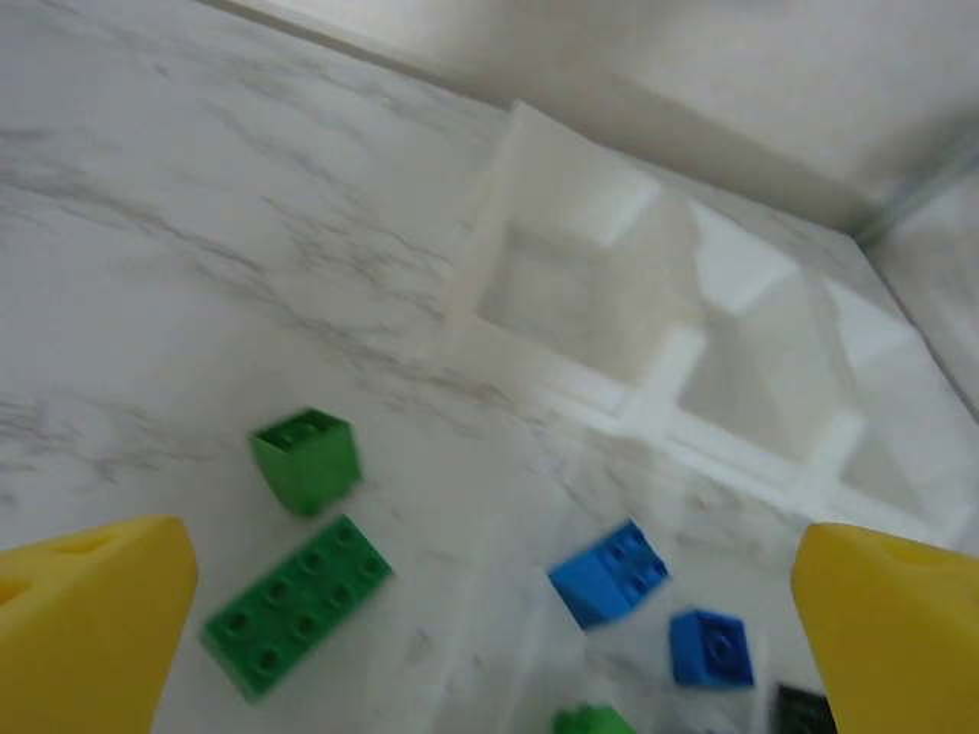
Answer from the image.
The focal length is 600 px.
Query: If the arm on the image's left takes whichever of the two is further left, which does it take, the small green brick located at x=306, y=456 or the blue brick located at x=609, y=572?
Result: The small green brick
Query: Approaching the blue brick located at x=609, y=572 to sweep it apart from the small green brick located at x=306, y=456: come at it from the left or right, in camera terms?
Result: Left
